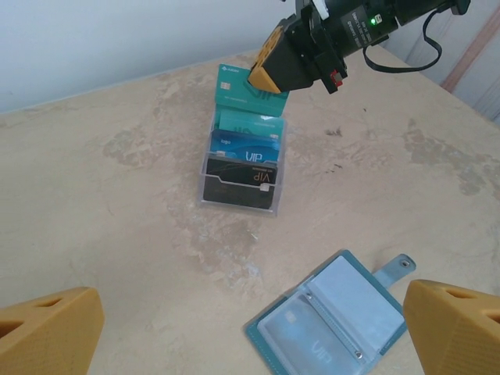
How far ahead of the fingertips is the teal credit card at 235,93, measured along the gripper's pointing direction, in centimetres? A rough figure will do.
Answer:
32 centimetres more.
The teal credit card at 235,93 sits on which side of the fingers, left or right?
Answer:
My answer: left.
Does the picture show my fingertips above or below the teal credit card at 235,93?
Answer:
In the picture, the fingertips are below the teal credit card at 235,93.
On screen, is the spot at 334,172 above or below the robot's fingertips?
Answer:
The spot at 334,172 appears above the robot's fingertips in the image.
